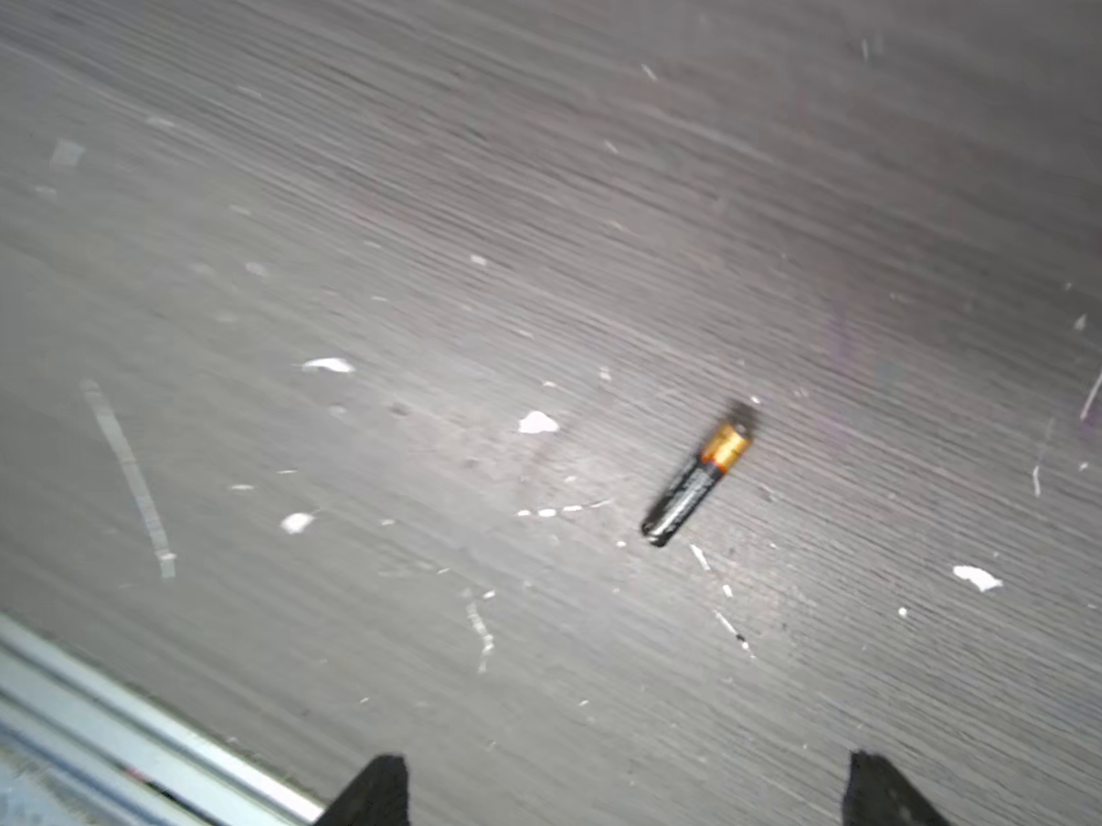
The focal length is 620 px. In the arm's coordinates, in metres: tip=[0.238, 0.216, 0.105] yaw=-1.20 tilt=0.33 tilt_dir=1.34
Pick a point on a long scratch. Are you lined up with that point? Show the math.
Long scratch: pixel (95, 397)
Where the gripper would land: (716, 515)
Gap right in the image ≈ -0.237 m
Gap up in the image ≈ 0.022 m
Image right, in the arm's axes = (cos(yaw), sin(yaw)) = (cos(-1.20), sin(-1.20)) = (0.362, -0.932)
Image up, in the arm's axes = (-sin(yaw), cos(yaw)) = (0.932, 0.362)
Move = gap right × image right + gap up × image up = -0.237 × (0.362, -0.932) + 0.022 × (0.932, 0.362) = (-0.065, 0.229) m
Target = tip + move = (0.238, 0.216) + (-0.065, 0.229) = (0.173, 0.445) m
Distance to move = √((-0.065)² + 0.229²) = 0.238 m
Lined up (within 0.02 m)? 0.238 ≥ 0.02, so no
